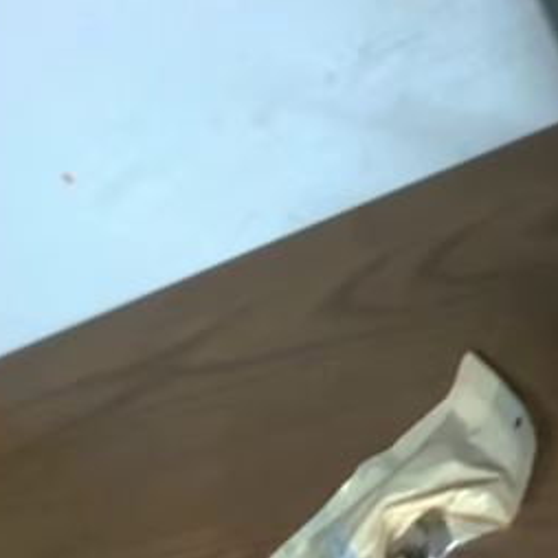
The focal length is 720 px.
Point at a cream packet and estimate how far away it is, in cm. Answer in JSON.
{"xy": [433, 490], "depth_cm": 47.2}
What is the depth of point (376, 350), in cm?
60.6
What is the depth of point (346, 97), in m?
0.58
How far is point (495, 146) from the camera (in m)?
0.65
